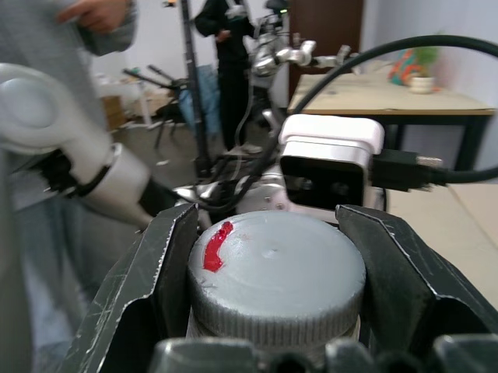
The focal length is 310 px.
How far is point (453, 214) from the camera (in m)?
0.521
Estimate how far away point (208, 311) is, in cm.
6.9
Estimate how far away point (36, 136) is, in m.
0.227
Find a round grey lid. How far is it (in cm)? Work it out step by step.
Pixel: (277, 276)
Opposite edges: (190, 279), (364, 279)
Apparent span = 364 − 190 = 174 px
True span ≈ 4.2 cm
Depth = focal length × true span / apparent span = 310 × 4.2 / 174 = 7.5 cm
